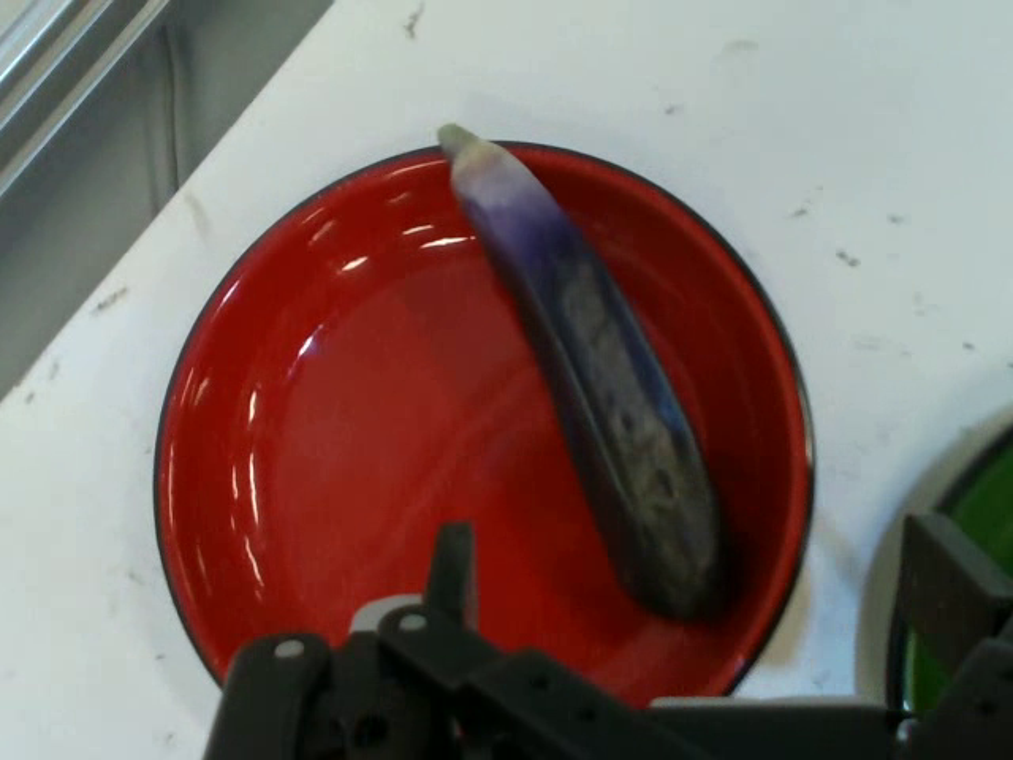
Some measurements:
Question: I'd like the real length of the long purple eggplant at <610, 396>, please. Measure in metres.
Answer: 0.184 metres

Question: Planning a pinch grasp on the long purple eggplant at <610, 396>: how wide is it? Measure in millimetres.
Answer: 40 millimetres

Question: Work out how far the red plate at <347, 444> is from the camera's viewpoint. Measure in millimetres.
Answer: 390 millimetres

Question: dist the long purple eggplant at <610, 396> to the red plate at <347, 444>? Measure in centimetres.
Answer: 11.8 centimetres

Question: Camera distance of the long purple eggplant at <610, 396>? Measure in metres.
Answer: 0.332 metres

